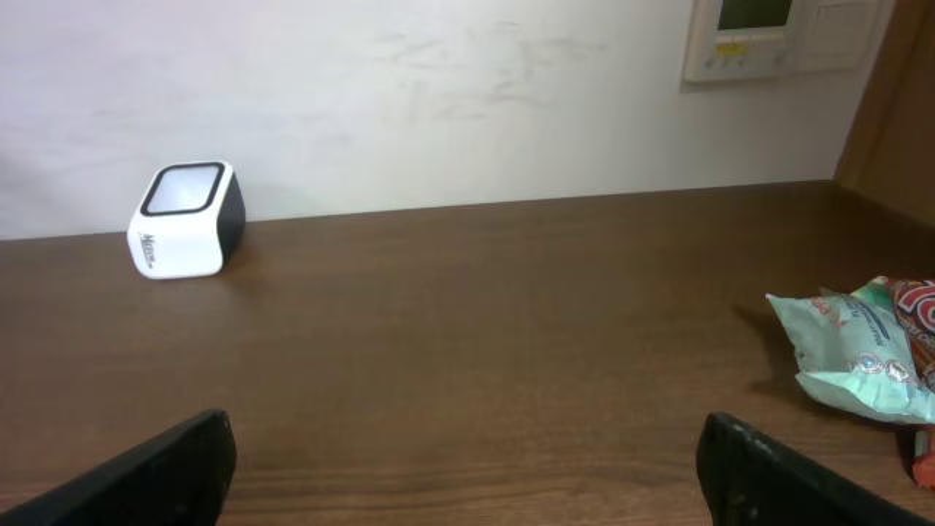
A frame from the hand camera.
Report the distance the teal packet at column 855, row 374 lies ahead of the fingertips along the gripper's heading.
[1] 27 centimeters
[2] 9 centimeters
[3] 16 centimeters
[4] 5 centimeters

[3]

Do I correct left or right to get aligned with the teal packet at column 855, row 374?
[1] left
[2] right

[2]

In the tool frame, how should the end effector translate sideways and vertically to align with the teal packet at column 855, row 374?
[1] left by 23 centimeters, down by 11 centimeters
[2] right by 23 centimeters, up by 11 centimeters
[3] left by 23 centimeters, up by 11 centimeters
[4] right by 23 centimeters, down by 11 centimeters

[4]

